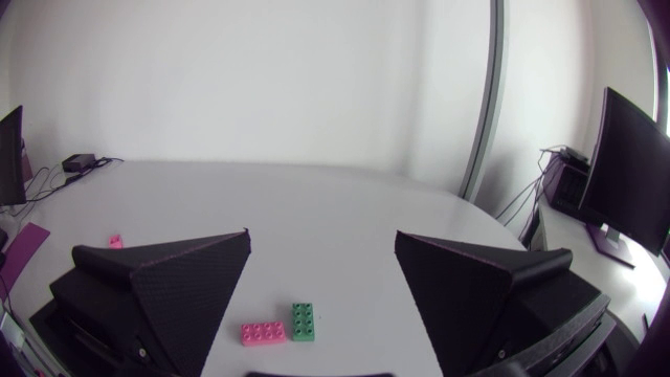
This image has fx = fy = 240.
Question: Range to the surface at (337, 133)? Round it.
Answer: That's 85 centimeters.

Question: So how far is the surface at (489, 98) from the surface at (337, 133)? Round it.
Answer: Estimated: 54 centimeters.

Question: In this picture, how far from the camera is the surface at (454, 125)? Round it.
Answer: Close to 84 centimeters.

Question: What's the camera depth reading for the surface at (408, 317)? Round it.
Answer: Somewhere near 33 centimeters.

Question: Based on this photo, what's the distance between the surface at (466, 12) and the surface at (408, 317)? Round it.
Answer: The distance is about 101 centimeters.

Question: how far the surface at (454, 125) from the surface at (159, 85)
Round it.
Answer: About 118 centimeters apart.

